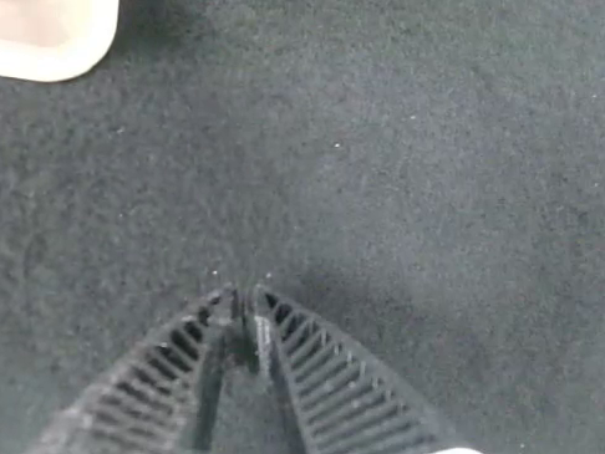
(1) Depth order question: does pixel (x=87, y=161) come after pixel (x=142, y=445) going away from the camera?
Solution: Yes.
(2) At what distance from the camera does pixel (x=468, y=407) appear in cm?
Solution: Approx. 16.5 centimetres.
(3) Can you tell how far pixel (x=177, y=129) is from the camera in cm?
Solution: Approx. 15.9 centimetres.
